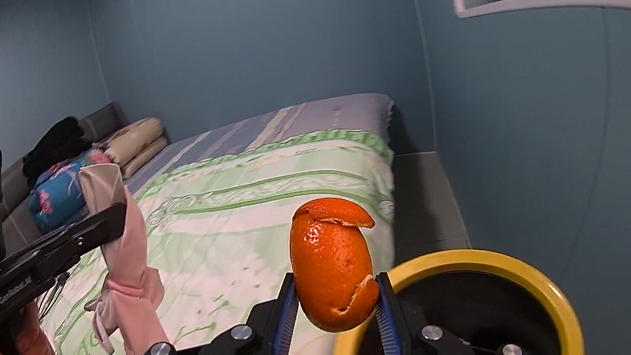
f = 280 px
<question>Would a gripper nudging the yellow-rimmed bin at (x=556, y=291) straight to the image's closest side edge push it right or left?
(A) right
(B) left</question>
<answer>(A) right</answer>
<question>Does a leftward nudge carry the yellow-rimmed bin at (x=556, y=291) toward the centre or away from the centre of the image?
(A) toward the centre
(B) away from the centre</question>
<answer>(A) toward the centre</answer>
